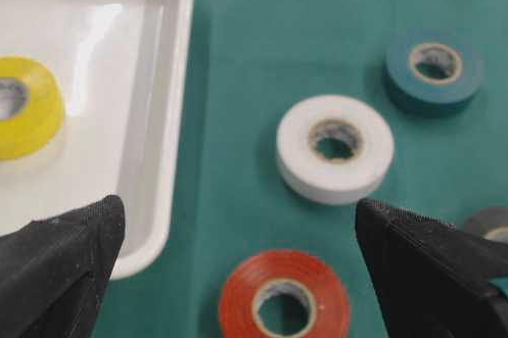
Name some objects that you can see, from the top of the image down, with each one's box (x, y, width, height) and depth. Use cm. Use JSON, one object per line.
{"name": "teal tape roll", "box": [385, 33, 99, 83], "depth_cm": 47.9}
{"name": "white tape roll", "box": [277, 95, 118, 110], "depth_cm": 44.3}

